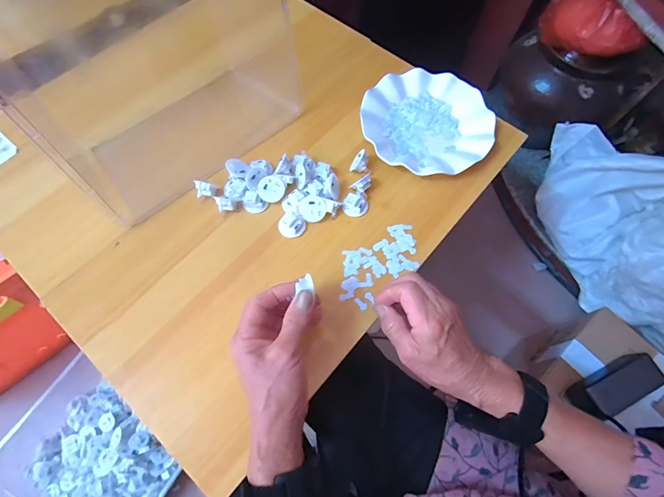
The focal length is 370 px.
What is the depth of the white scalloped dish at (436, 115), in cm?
52.7
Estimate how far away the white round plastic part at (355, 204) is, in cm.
47.4
